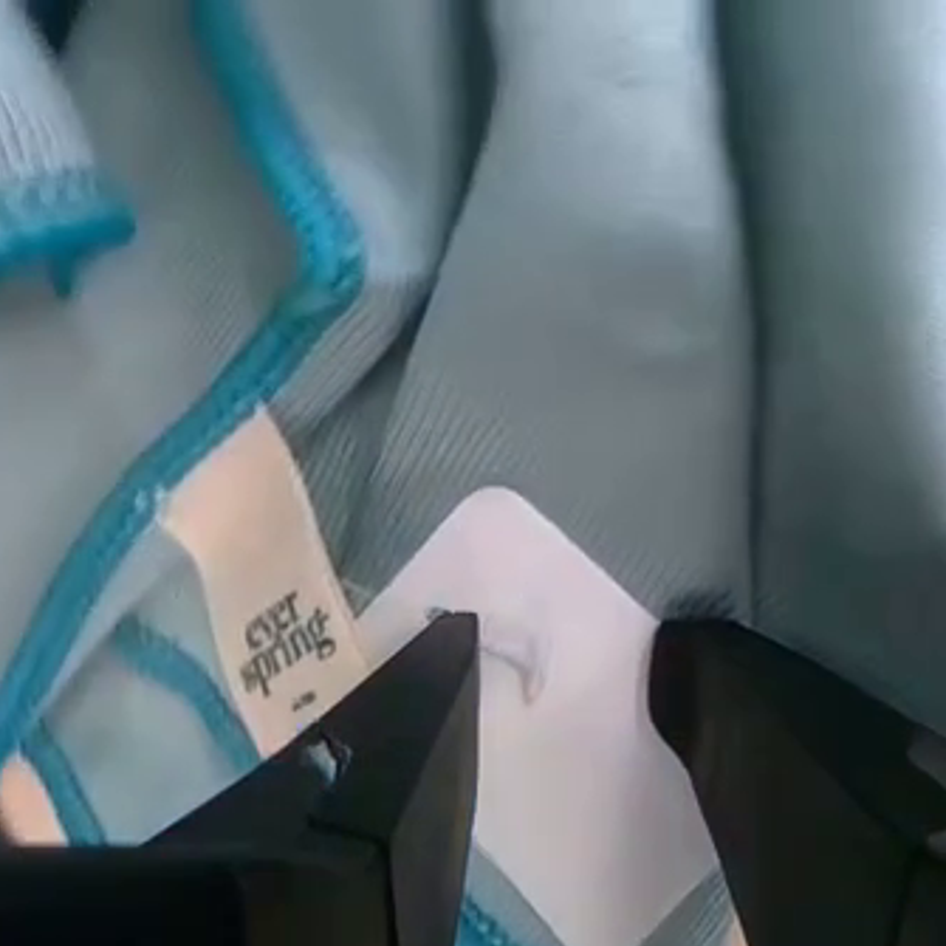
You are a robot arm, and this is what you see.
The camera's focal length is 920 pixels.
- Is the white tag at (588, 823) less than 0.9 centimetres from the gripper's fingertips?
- no
